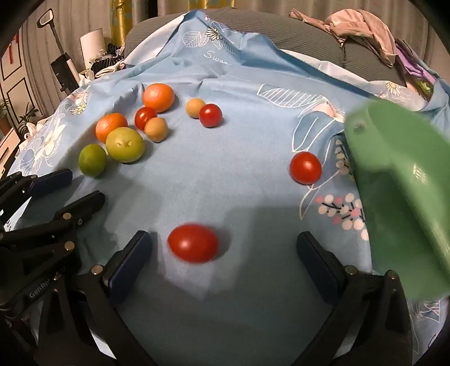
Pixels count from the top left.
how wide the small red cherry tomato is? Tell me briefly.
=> The real width of the small red cherry tomato is roughly 0.031m.
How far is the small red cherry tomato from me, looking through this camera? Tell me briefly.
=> From the viewpoint of this photo, the small red cherry tomato is 0.090m away.
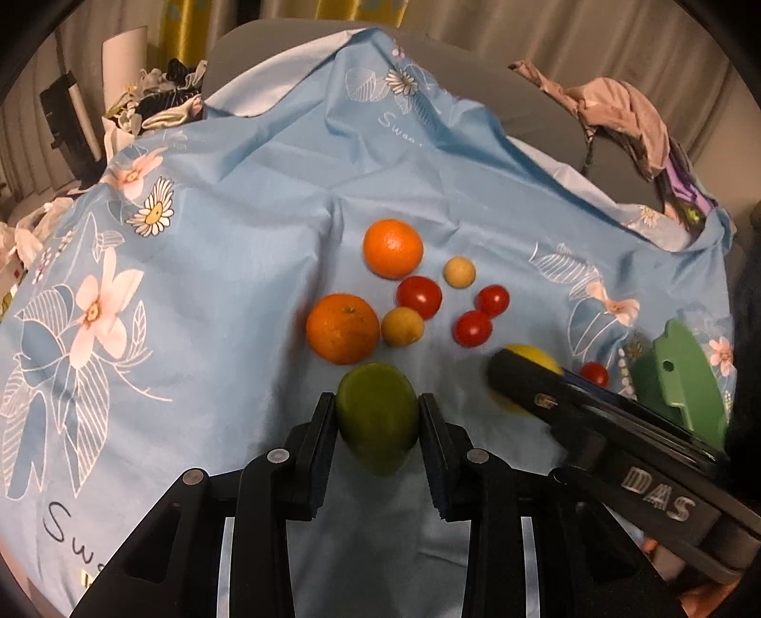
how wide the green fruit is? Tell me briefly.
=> The real width of the green fruit is roughly 0.031m.
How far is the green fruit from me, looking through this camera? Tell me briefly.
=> From the viewpoint of this photo, the green fruit is 0.099m away.
